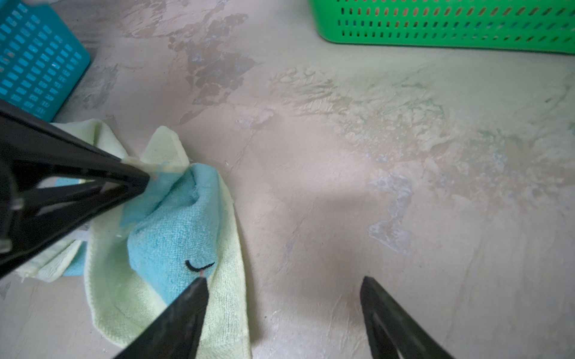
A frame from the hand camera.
depth of the spot at x=348, y=67 = 21.5 cm
the black stitched closed eye at x=199, y=266 depth from viewpoint = 15.7 cm
the spot at x=325, y=123 distance from lens = 20.1 cm
the spot at x=467, y=90/the spot at x=416, y=235 farther from lens = the spot at x=467, y=90
